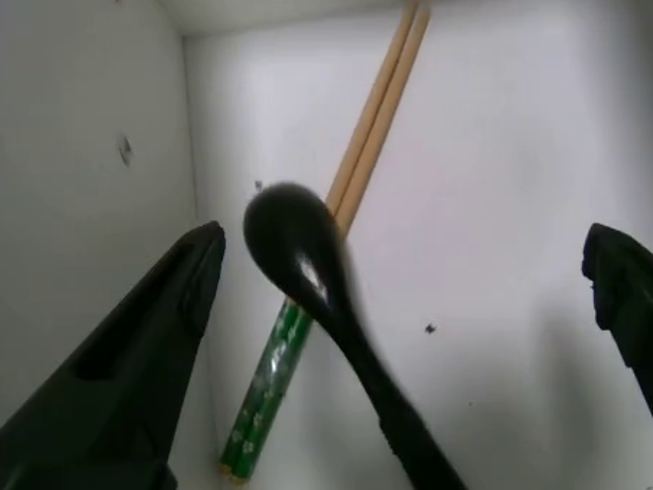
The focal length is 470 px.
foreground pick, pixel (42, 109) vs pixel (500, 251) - pixel (42, 109)
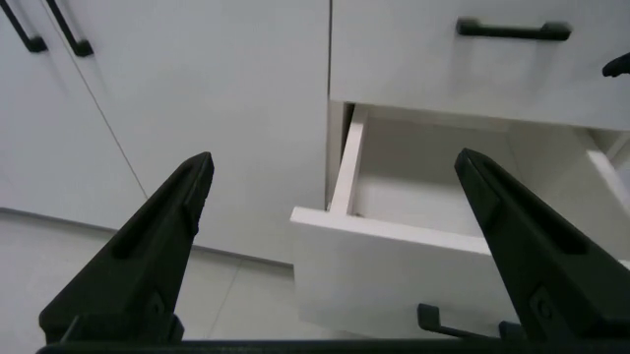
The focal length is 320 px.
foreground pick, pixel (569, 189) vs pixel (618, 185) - pixel (618, 185)
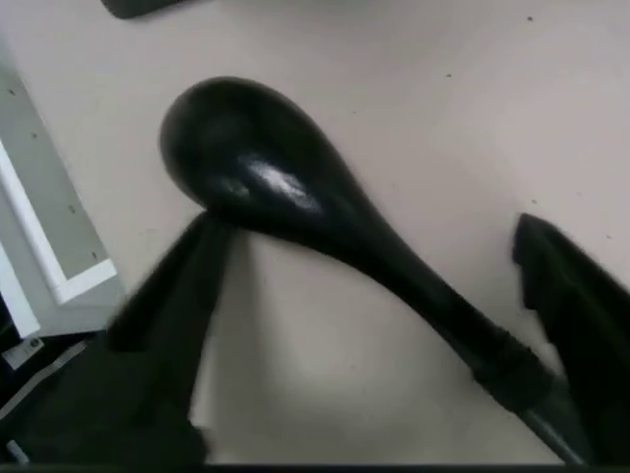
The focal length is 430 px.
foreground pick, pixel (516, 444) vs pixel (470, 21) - pixel (516, 444)
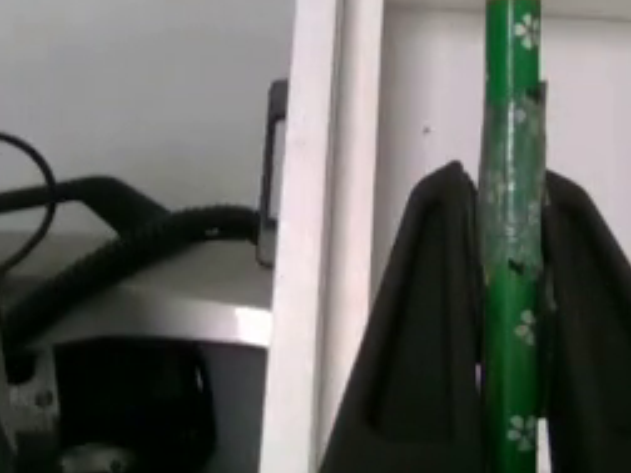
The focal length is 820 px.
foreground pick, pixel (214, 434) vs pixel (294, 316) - pixel (294, 316)
